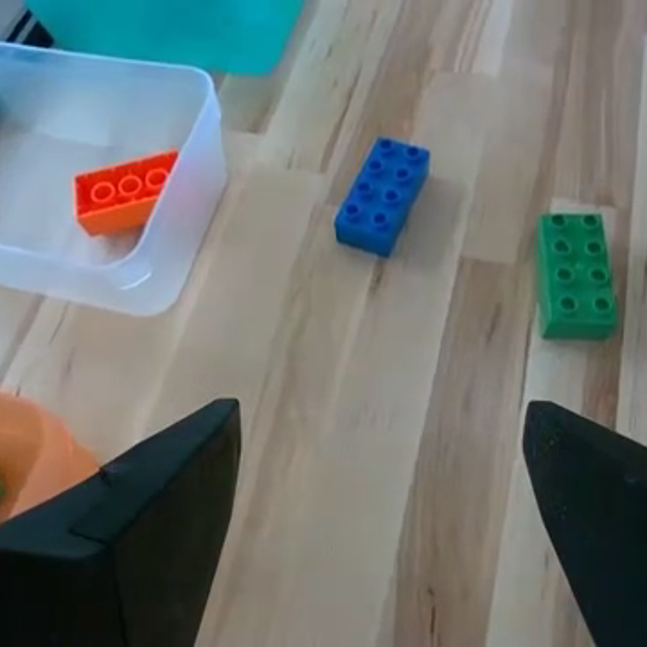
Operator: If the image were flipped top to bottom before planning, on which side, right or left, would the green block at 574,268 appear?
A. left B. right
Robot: B.
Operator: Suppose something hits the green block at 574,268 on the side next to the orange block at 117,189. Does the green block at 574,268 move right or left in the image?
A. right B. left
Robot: A.
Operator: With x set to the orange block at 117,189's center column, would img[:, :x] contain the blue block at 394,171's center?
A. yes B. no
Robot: B.
